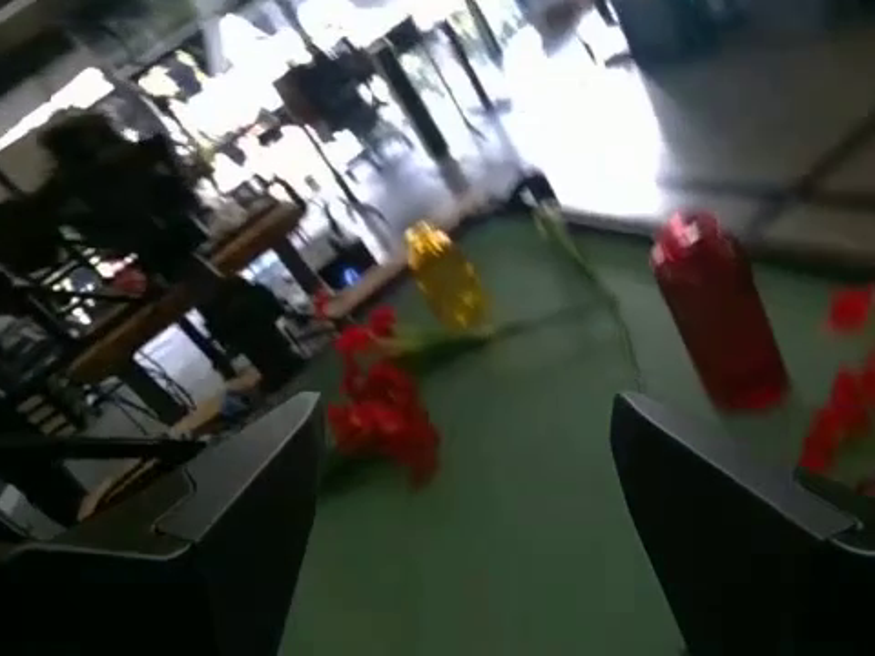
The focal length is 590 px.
(1) If you faced the camera, which of your ears, left or right, would be nearer to the red vase?
Solution: left
(2) If a tag for the gripper must sit beside it facing the red flower at (841, 317), should it go on the gripper's right or left side?
Solution: right
(3) Suppose I rotate this shot 90° clockwise to make it portrait. Will the red flower at (841, 317) sit higher or lower in the frame than the red vase?
Solution: lower
